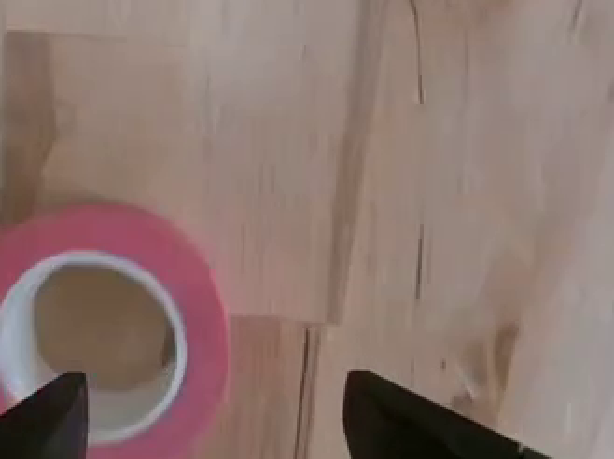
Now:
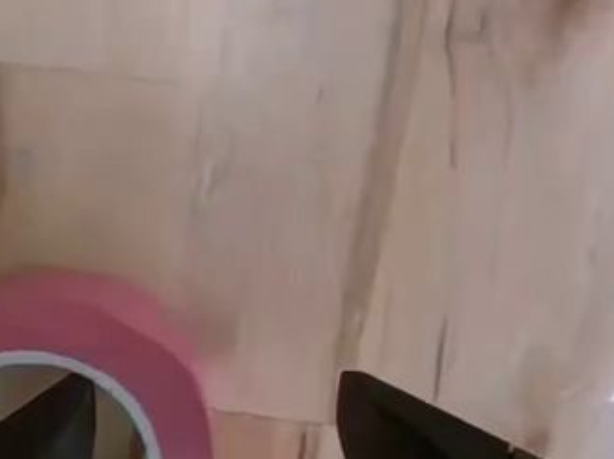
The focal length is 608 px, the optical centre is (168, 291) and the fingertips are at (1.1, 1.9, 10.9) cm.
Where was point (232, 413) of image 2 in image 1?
[246, 316]
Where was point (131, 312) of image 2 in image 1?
[159, 236]
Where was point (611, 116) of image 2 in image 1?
[555, 47]
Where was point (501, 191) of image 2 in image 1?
[463, 117]
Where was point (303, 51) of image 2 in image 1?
[290, 12]
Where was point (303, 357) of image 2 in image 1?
[303, 267]
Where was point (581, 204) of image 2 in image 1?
[534, 125]
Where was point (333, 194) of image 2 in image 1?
[319, 135]
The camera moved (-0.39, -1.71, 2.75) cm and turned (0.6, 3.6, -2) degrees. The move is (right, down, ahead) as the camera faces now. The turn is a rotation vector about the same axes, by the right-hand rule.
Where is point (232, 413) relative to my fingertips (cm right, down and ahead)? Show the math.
In image 1: (246, 316)
Lens distortion: small
Corrected for the turn = (246, 316) rotated by (-0.6, -3.6, 2) degrees = (206, 324)
Parallax in y = 324 - 413 = -89 px
Pixels from centre = 324 - 291 = 33 px
Depth = (focal length * move down - pixels from centre * move ahead) / parallax = (608 * (-1.71) - 33 * 2.75) / (-89) = (-1039.68 - 90.75) / (-89) = -1130.43 / (-89) = 12.7 cm
Right of the camera = (x - centre x) * depth / focal length = (232 - 168) * 12.7 / 608 = 1.3 cm
Down from the camera = (y - centre y) * depth / focal length = (413 - 291) * 12.7 / 608 = 2.5 cm
Offset = (right, down, depth) - fingertips = (1.3, 2.5, 12.7) - (1.1, 1.9, 10.9) = (0.2, 0.6, 1.8) cm
Between the fingers? maybe
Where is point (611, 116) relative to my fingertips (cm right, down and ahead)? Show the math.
In image 1: (555, 47)
Lens distortion: small
Corrected for the turn = (555, 47) rotated by (-0.6, -3.6, 2) degrees = (510, 76)
Parallax in x = 510 - 611 = -101 px
Pixels from centre = 510 - 168 = 342 px
Depth = (focal length * move right - pixels from centre * move ahead) / parallax = (608 * (-0.39) - 342 * 2.75) / (-101) = (-237.12 - 940.5) / (-101) = -1177.62 / (-101) = 11.7 cm
Right of the camera = (x - centre x) * depth / focal length = (611 - 168) * 11.7 / 608 = 8.5 cm
Down from the camera = (y - centre y) * depth / focal length = (116 - 291) * 11.7 / 608 = -3.4 cm
Offset = (right, down, depth) - fingertips = (8.5, -3.4, 11.7) - (1.1, 1.9, 10.9) = (7.4, -5.3, 0.8) cm
Between the fingers? no
